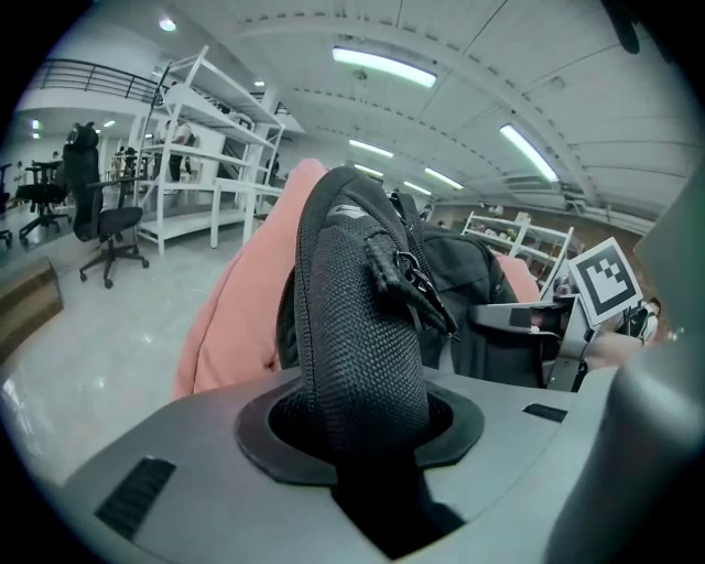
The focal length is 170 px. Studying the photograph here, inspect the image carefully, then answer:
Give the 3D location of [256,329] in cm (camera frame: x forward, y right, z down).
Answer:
(14.7, -10.0, 4.8)

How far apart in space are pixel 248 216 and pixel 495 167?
4.687 metres

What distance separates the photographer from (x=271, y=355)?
15.5cm

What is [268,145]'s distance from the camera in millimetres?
2109

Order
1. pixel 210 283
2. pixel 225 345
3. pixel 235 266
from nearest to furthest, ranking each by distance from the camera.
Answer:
pixel 225 345 < pixel 235 266 < pixel 210 283

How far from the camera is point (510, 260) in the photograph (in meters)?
0.369

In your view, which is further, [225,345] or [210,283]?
[210,283]

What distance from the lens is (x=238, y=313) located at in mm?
142

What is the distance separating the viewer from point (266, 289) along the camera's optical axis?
15.8 centimetres

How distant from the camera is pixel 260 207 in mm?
2200

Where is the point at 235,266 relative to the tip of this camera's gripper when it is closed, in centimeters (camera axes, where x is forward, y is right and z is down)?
(5.0, -14.3, -7.1)

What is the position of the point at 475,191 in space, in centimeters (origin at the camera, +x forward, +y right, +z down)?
(438.5, 382.0, -294.8)

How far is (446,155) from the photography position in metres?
3.295

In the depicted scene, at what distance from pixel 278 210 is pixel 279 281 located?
9.5 cm

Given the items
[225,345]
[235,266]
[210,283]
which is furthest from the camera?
[210,283]

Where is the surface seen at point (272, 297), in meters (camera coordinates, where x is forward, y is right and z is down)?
(0.159, -0.086, 0.017)

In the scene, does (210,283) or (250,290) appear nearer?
(250,290)

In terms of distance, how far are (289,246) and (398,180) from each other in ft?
18.981

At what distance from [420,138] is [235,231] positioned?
426.4cm

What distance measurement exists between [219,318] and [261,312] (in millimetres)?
43

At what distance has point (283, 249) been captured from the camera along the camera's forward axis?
17.5 cm

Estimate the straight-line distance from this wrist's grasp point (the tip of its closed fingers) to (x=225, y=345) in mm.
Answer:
135

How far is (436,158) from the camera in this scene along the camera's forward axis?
11.949ft

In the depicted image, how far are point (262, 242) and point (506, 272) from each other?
518 millimetres
